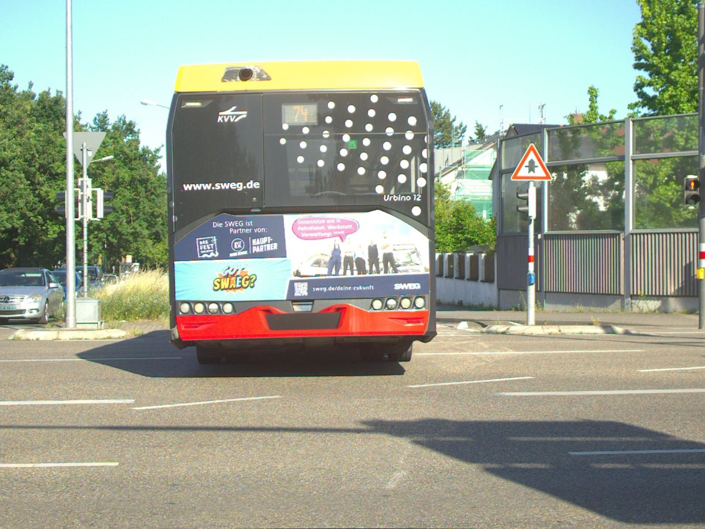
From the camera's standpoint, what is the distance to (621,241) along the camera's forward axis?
4252 cm

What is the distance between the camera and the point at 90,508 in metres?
8.36

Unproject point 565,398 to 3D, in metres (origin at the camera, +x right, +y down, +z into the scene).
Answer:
(1.88, 1.17, 13.31)

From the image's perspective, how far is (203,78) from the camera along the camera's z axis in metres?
14.0

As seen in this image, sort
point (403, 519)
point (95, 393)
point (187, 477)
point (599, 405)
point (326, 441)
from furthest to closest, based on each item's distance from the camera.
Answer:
1. point (95, 393)
2. point (599, 405)
3. point (326, 441)
4. point (187, 477)
5. point (403, 519)

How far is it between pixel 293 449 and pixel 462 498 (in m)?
2.10

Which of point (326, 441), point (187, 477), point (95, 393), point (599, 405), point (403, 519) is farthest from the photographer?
point (95, 393)

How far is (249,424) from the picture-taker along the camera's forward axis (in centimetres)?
1160

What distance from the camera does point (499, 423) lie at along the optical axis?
11.6 metres

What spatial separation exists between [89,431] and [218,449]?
1.38 m

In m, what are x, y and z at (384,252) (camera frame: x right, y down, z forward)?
(0.30, -0.11, 13.96)

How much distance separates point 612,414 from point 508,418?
846 millimetres

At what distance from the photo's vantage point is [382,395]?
13575 mm

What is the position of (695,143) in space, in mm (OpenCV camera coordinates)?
(9853, -3435, 43394)

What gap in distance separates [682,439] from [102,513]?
14.8 ft

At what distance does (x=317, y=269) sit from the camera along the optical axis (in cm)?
1425

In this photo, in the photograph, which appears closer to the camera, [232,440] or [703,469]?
[703,469]

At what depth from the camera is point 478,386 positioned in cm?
1411

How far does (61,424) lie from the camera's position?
11.6 metres

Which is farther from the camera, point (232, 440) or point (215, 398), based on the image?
point (215, 398)

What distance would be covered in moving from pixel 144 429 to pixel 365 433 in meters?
1.69

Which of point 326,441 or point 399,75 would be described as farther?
point 399,75

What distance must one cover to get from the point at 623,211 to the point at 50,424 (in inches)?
1291
